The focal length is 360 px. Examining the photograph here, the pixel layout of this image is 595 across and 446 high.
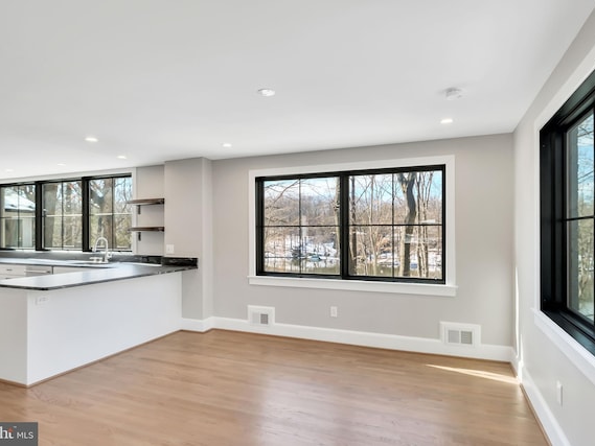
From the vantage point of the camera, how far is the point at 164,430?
97.4 inches

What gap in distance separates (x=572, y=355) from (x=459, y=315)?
2037 mm

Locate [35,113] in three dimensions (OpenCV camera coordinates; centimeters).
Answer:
(-220, -92, 308)

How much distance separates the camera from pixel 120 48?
198 centimetres

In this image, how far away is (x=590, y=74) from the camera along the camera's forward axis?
1730 mm

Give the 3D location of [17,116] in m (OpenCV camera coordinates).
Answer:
(-2.41, -0.92, 3.16)

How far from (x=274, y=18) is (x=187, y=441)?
252cm

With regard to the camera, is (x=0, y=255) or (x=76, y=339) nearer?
(x=76, y=339)

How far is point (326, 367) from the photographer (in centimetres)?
361

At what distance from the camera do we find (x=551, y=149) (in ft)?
8.48

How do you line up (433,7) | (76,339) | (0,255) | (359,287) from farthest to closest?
(0,255), (359,287), (76,339), (433,7)

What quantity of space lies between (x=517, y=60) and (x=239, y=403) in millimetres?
3032

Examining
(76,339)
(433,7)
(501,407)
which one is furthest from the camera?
(76,339)

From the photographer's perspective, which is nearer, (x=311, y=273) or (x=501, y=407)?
(x=501, y=407)

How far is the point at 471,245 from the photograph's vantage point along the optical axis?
12.6ft

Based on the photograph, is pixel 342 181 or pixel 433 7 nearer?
pixel 433 7

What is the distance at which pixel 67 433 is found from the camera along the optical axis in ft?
7.94

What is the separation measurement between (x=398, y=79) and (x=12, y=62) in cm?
235

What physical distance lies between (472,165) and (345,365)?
246 cm

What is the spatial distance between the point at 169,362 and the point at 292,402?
1.54 metres

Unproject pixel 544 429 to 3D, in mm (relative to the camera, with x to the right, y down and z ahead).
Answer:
(1635, 1371, 2400)

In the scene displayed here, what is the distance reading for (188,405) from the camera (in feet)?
9.25

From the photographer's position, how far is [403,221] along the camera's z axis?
4186mm
